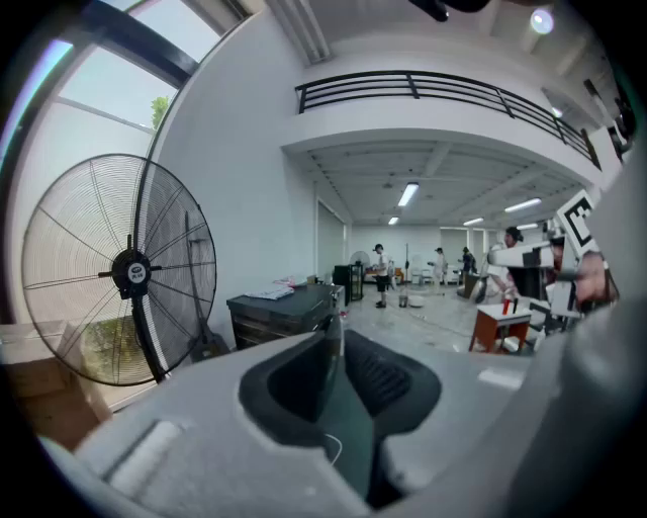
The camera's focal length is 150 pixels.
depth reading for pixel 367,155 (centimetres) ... 211
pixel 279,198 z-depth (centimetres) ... 167
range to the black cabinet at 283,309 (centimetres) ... 71
